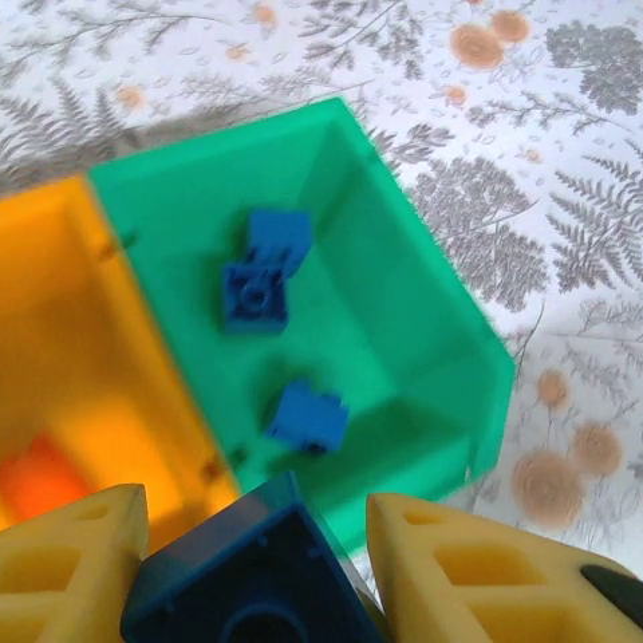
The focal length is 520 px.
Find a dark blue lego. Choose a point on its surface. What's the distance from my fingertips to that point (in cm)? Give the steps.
Where the fingertips would meet: at (261, 513), depth ≈ 9.4 cm
Dark blue lego: at (310, 421), depth ≈ 22.7 cm
Forward = object depth - fingertip depth = 22.7 - 9.4 = 13.3 cm
Right of the fingertips ≈ 2.4 cm
Down from the fingertips ≈ 0.9 cm
Total distance = √(forward² + right² + down²) = √(13.3² + 2.4² + 0.9²) = 13.5 cm
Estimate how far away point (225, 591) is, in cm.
7.4
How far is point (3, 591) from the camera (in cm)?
6.4
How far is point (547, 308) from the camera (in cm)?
31.0
